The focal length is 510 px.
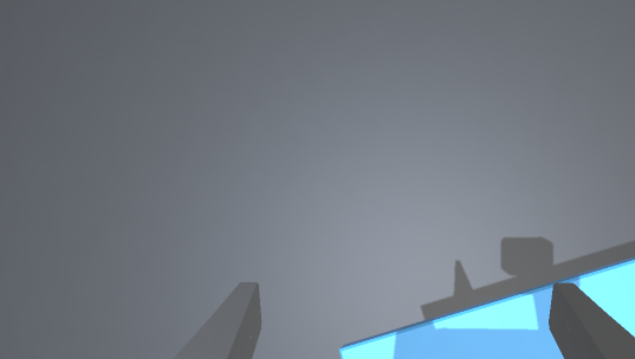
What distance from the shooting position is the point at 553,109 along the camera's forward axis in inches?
42.84

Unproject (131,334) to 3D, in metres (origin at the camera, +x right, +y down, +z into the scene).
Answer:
(-0.417, 0.350, 1.221)

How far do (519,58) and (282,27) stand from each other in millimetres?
580

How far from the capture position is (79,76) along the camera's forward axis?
137.6 cm

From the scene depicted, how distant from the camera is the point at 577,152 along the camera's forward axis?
1.06 meters

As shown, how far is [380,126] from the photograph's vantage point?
1171mm

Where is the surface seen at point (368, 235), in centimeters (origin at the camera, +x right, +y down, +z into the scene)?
(11.5, 12.4, 113.6)

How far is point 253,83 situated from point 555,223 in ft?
2.52

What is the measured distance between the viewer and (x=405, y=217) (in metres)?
1.12

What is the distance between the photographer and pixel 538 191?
1067 millimetres

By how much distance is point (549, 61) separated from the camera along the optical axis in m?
1.11

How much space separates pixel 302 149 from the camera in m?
1.21

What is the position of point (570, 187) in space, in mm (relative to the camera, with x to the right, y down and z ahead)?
(543, 17, 1054)

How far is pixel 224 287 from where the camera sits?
3.907 ft
